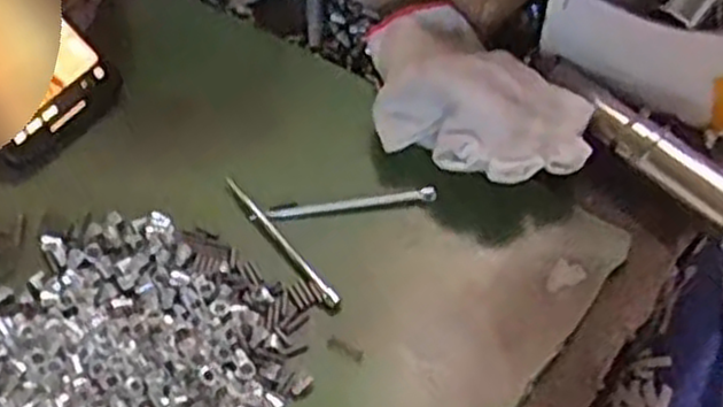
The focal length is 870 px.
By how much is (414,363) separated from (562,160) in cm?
11.8

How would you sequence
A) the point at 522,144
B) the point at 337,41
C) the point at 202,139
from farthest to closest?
the point at 337,41
the point at 202,139
the point at 522,144

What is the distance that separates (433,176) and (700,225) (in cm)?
12.8

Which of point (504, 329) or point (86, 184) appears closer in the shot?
point (504, 329)

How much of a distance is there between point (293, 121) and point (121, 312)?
13.1cm

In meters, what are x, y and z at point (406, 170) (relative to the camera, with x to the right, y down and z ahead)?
(0.022, -0.016, 0.429)

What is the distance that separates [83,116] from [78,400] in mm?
161

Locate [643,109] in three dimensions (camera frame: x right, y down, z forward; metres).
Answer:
(0.148, -0.049, 0.458)

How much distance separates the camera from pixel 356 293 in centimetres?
38.9

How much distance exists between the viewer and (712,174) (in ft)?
1.339

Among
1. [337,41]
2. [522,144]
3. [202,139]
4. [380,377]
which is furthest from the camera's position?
[337,41]

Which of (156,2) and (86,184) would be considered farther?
(156,2)

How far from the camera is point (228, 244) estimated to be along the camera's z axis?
408mm

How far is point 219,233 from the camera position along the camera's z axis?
0.414 meters

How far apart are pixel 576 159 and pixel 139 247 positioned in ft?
0.682

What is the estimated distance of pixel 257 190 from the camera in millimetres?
427

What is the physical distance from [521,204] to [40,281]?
0.228 m

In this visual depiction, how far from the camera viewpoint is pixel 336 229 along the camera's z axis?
0.410 m

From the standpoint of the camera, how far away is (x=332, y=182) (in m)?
0.428

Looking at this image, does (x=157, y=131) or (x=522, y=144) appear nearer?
(x=522, y=144)

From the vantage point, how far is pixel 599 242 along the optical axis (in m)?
0.409

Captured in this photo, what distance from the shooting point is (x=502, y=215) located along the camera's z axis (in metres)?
0.416

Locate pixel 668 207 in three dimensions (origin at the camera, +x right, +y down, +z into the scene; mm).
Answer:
(147, 2, 416)
